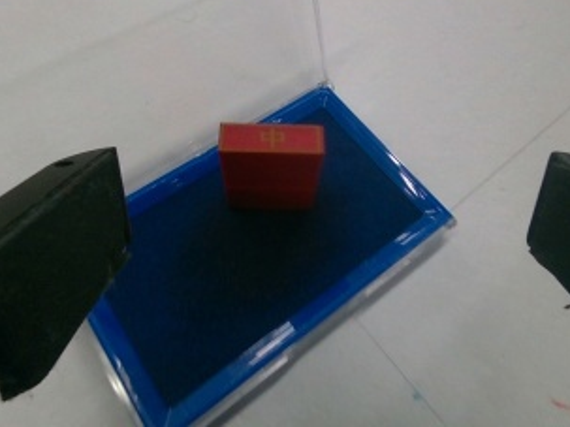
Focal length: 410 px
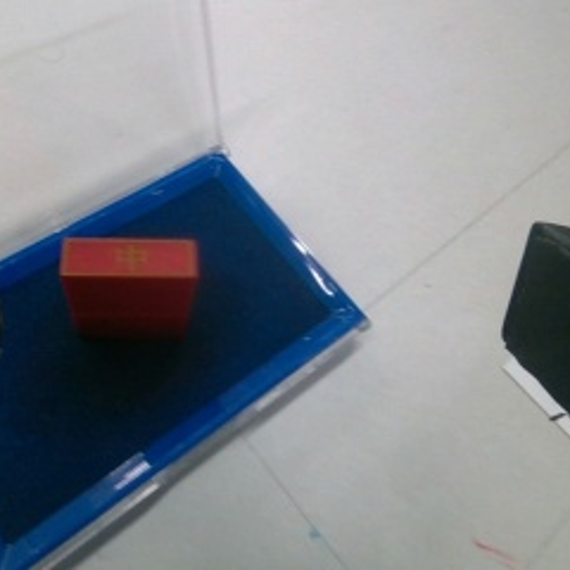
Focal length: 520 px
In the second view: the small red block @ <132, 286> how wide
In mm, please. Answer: roughly 33 mm
